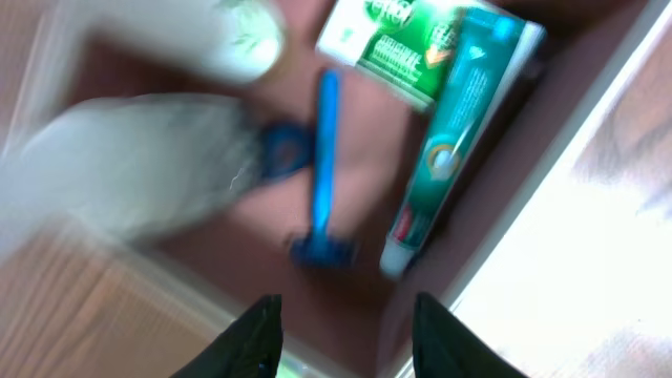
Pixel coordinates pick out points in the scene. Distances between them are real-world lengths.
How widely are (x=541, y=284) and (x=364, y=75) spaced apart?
16.9 centimetres

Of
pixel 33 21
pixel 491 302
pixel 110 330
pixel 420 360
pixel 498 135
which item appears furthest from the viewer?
pixel 110 330

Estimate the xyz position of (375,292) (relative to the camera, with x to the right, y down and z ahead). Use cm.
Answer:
(2.5, 6.9, 23.0)

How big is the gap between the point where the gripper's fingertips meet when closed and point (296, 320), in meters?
0.083

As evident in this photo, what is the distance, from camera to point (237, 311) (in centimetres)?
15.4

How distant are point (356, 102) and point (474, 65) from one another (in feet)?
0.229

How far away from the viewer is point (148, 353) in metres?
0.276

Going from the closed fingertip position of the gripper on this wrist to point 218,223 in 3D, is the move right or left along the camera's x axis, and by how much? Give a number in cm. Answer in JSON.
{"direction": "left", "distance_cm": 7.6}

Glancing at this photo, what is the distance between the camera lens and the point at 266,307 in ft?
0.273

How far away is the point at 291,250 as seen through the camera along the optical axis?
0.772ft

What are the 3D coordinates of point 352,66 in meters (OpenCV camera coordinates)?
(0.008, -0.075, 0.209)

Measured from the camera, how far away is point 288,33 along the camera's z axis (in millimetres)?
213

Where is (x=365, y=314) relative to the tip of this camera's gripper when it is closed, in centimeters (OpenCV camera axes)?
(1.8, 4.4, 11.7)

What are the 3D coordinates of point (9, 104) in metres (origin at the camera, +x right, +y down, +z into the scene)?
(-0.253, -0.066, 0.261)

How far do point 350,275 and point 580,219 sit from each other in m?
0.145

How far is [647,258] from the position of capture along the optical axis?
197 millimetres

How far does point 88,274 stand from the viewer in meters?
0.274

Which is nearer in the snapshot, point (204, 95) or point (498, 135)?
point (498, 135)

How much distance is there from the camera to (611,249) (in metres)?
0.199

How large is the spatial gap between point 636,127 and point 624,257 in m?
0.076

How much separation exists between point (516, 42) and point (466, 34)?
2.5cm

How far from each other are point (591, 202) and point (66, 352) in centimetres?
41.7

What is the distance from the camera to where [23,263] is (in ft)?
0.934

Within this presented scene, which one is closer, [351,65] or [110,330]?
[351,65]

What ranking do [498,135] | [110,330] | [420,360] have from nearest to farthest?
1. [420,360]
2. [498,135]
3. [110,330]

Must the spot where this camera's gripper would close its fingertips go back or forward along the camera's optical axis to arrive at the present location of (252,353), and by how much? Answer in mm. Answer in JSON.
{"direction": "back", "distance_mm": 27}

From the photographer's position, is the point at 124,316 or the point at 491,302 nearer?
the point at 491,302
